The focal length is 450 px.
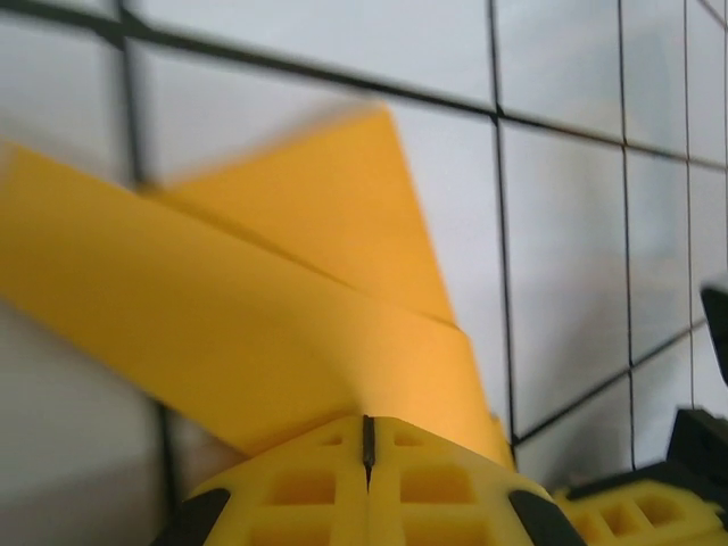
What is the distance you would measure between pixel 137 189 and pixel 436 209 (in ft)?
0.230

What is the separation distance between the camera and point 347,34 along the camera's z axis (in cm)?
9.5

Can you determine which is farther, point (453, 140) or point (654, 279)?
point (654, 279)

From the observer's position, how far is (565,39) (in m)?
0.160

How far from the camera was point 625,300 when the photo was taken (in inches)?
7.77

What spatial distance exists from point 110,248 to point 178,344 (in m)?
0.018

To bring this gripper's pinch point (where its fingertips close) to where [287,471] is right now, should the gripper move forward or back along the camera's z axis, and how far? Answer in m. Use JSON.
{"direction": "back", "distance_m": 0.022}

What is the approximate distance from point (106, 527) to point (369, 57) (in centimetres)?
10.0

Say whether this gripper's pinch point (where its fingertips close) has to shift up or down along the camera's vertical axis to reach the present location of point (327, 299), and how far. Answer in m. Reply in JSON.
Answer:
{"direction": "up", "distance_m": 0.029}

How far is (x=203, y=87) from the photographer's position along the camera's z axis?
0.075m

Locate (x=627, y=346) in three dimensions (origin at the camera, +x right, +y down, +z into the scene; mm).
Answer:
(119, 32, 200)

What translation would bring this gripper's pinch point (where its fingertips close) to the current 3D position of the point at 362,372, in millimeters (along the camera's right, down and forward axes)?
(-1, -13, 3)

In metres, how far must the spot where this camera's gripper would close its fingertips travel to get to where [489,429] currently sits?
0.051

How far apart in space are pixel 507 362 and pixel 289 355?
0.078 metres

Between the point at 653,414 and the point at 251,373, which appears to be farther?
the point at 653,414

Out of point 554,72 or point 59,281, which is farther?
point 554,72

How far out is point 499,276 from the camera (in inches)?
5.23

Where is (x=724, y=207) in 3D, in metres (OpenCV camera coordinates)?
(0.261, -0.049, 0.321)

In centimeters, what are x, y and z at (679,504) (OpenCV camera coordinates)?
(9.2, 6.6, 12.9)

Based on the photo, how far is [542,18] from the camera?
0.148m

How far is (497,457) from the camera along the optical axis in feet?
0.430

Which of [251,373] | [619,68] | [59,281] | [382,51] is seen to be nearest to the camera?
[59,281]

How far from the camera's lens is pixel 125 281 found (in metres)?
0.065

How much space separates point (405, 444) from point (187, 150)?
0.062 m

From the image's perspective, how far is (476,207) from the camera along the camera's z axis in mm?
125

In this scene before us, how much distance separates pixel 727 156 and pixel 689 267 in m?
0.124

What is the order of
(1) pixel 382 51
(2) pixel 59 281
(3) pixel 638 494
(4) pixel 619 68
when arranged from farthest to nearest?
1. (4) pixel 619 68
2. (3) pixel 638 494
3. (1) pixel 382 51
4. (2) pixel 59 281
